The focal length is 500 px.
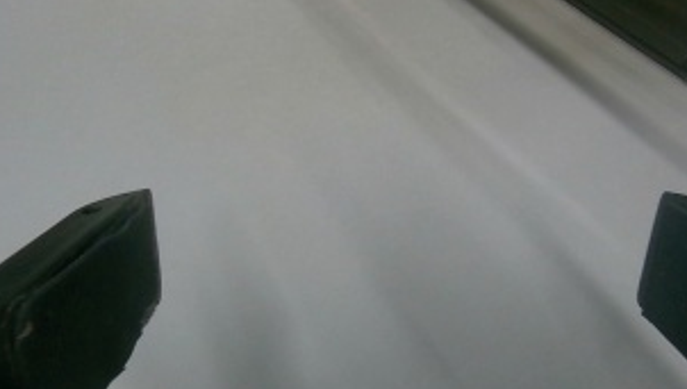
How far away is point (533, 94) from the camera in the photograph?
0.655ft

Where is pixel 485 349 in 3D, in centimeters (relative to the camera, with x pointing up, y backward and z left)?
(-4.4, -14.2, -4.1)

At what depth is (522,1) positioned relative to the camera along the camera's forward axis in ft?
0.771

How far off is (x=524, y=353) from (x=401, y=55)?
0.424 ft

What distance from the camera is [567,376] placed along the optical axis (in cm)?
13.8

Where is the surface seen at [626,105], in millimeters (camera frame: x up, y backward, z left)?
(36, -197, -115)

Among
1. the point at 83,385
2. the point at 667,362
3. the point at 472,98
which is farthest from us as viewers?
the point at 472,98

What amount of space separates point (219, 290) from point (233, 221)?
0.079 ft

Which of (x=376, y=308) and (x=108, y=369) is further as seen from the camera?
(x=376, y=308)

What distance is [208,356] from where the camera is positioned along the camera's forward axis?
14.0cm

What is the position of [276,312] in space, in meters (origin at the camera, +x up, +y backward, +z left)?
(-0.035, -0.147, 0.020)

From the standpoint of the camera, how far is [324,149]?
18.2cm

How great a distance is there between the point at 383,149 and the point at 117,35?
0.131 m

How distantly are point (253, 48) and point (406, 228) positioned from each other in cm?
10.7

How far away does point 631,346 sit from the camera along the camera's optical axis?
0.469 feet

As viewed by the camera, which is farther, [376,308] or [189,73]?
[189,73]

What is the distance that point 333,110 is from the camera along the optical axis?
19.3 cm

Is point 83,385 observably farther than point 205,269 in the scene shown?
No

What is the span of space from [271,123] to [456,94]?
75mm

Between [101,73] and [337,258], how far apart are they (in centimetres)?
12.9

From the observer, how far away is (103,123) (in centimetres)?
18.7

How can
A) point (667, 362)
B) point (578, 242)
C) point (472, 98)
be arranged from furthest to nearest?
point (472, 98) > point (578, 242) > point (667, 362)

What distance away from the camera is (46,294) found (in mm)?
61
